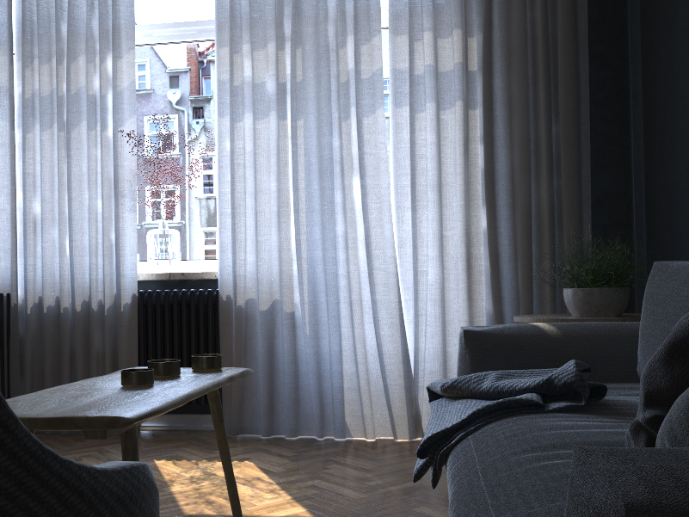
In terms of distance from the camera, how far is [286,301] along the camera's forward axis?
3.76 m

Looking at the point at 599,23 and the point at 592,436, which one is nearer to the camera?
the point at 592,436

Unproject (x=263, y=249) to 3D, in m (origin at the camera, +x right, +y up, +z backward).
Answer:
(-0.40, 0.05, -3.79)

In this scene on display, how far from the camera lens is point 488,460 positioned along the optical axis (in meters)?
1.56

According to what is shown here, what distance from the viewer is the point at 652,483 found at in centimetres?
52

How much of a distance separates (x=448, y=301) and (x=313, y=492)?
1.30m

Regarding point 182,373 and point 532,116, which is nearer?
point 182,373

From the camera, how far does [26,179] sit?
3.94m

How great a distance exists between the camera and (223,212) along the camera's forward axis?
3854 millimetres

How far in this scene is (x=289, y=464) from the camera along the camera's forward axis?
316cm

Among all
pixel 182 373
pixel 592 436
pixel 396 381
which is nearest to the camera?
pixel 592 436

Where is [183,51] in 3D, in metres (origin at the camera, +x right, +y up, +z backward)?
(-0.91, 1.18, -4.33)

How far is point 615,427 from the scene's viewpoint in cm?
165

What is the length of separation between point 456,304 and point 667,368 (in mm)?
2736

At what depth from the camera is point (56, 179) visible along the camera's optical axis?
3980mm

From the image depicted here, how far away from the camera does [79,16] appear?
4.00m

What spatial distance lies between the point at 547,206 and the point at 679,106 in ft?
2.40

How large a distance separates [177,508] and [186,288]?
170cm

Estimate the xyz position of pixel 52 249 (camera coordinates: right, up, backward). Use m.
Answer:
(-1.53, 0.05, -3.95)

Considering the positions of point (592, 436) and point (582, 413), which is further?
point (582, 413)

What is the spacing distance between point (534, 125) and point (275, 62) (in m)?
1.31

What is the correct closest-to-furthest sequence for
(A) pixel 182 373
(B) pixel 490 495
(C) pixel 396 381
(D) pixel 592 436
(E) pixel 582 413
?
(B) pixel 490 495
(D) pixel 592 436
(A) pixel 182 373
(E) pixel 582 413
(C) pixel 396 381

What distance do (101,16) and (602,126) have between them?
261 cm
